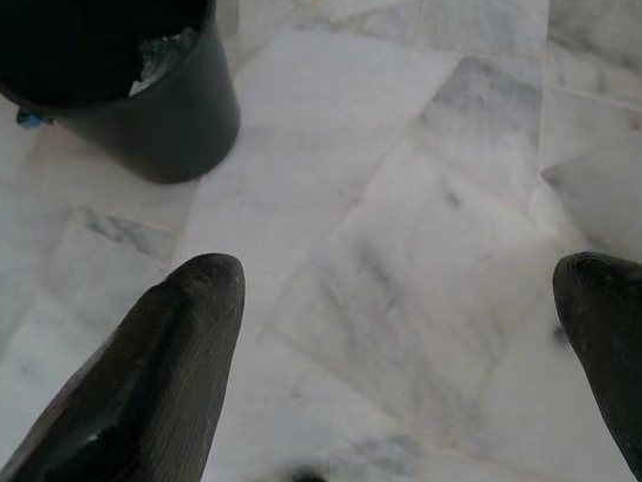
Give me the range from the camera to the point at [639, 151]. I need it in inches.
30.3 in
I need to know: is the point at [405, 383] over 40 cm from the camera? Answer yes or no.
Yes
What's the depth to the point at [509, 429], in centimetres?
65.6 cm
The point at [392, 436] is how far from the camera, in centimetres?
65.9 cm
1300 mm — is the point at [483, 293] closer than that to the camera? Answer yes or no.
Yes
